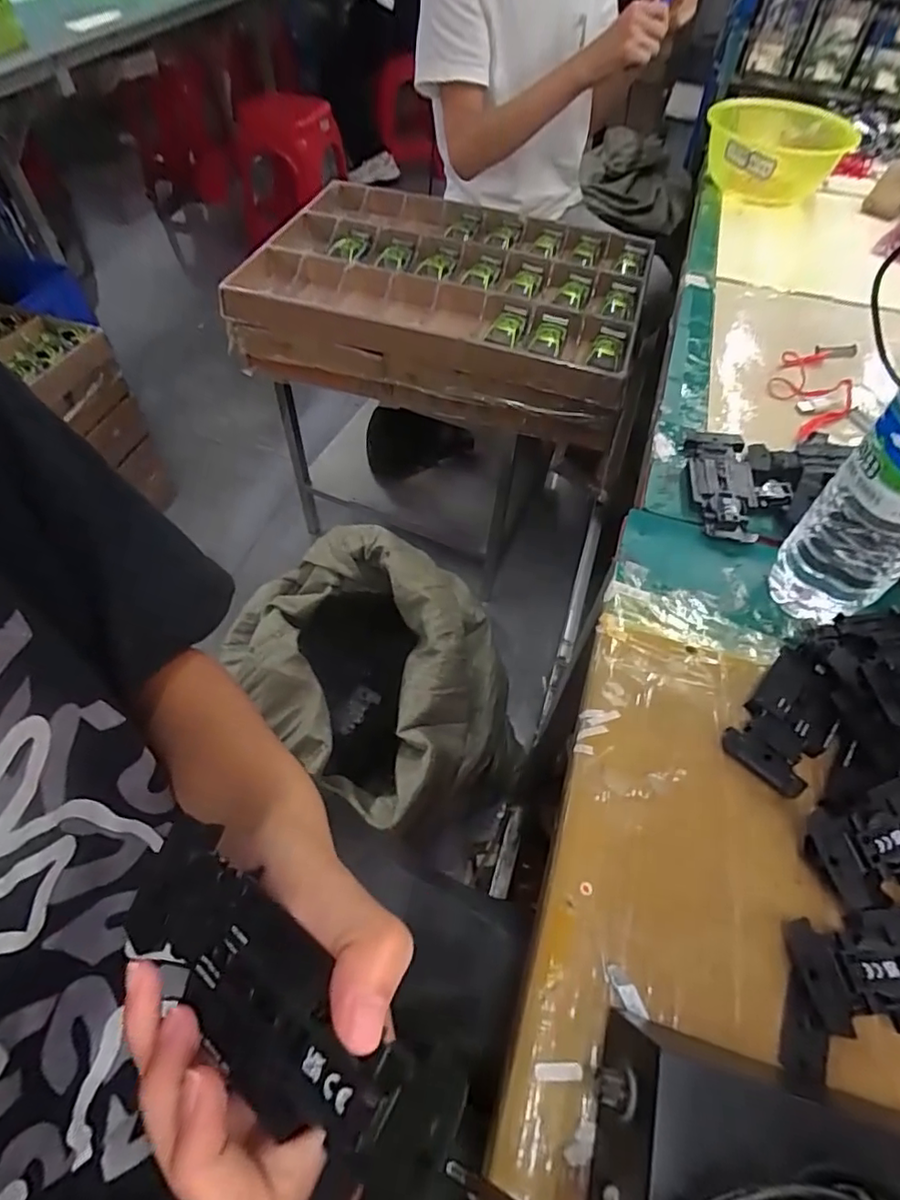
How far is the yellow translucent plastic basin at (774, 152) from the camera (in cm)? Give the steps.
Edge pixels: (707, 143), (859, 143)
Physical size ~ 21.1 cm
Size in the image = 859 - 707 = 152 px
Focal length ~ 570 px
Distance from the camera = focal length * physical size / size in the image = 570 * 21.1 / 152 = 79.1 cm
